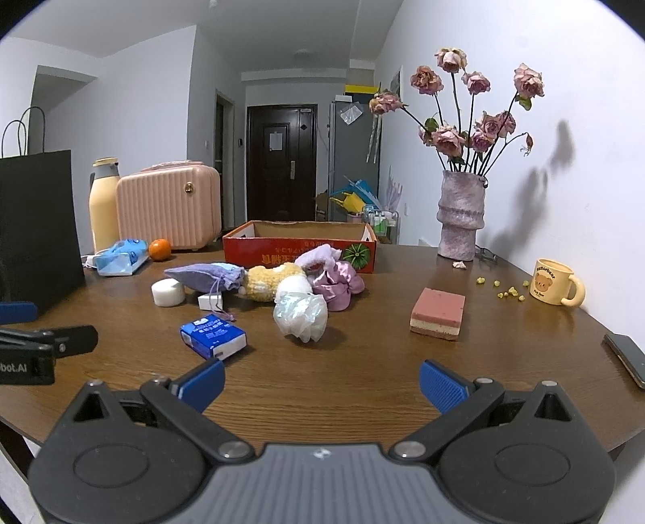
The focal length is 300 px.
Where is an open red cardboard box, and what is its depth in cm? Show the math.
Position in the image: (250, 248)
Endpoints: (222, 244), (378, 248)
Span in the image = √((378 - 222)² + (248 - 244)²) = 156 px
Physical span ≈ 32.8 cm
Distance = focal length · physical span / span in the image = 300 · 32.8 / 156 = 63.1 cm
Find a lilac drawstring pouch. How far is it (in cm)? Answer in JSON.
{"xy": [202, 276], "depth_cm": 43.8}
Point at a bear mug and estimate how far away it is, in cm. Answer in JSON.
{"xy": [554, 282], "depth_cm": 47.6}
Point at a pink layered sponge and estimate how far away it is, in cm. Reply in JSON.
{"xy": [437, 313], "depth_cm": 38.8}
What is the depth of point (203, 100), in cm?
267.0
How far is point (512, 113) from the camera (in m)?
0.667
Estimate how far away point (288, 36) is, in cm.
259.2
